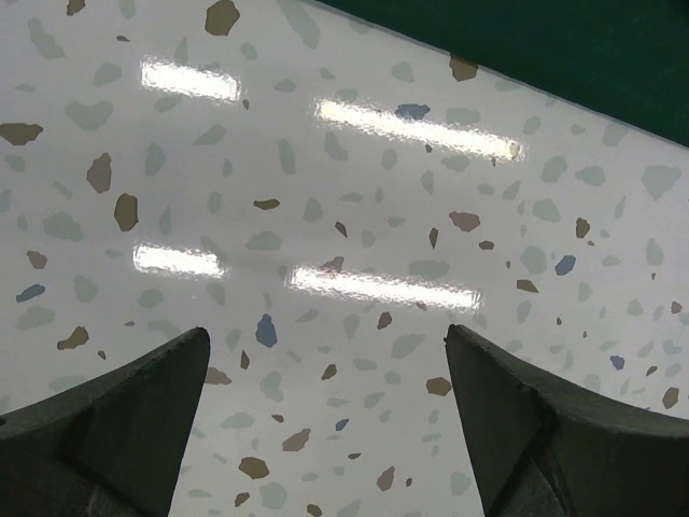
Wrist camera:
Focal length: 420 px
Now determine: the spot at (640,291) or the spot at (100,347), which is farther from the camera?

My answer is the spot at (640,291).

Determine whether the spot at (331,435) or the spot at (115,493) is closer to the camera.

Closer: the spot at (115,493)

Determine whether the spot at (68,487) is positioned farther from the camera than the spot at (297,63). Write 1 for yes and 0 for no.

0

